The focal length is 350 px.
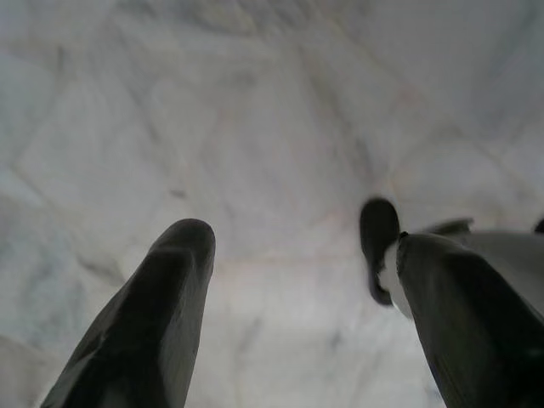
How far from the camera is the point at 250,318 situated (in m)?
0.700

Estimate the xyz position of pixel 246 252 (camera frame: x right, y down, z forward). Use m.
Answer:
(-0.056, 0.098, 0.691)

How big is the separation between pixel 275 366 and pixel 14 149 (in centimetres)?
79.1

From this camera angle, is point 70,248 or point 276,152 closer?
point 276,152

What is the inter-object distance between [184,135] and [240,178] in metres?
0.140

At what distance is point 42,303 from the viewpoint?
79.2 centimetres

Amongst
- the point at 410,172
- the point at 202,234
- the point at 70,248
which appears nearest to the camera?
the point at 202,234

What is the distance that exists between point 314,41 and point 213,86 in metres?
0.206

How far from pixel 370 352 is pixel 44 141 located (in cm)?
85.8

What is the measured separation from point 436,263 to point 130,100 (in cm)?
75.2

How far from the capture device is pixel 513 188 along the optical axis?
0.616m

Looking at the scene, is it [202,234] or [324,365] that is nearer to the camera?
[202,234]

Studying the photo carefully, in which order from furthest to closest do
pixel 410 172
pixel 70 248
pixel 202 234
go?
pixel 70 248 → pixel 410 172 → pixel 202 234

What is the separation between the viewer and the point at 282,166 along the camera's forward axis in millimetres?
665

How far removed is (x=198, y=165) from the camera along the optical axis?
0.688 metres

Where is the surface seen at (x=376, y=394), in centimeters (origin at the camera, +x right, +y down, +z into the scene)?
(19.7, 37.1, 67.2)

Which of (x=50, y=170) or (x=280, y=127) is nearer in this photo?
(x=280, y=127)

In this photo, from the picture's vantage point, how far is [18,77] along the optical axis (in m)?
0.843

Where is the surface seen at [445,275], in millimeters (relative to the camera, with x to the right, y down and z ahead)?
(37, 16, 75)

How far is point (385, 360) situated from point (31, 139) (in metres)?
0.927

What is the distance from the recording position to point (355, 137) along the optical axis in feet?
2.104

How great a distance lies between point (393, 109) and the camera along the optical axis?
2.060ft

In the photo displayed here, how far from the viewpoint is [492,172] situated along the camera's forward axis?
0.618m
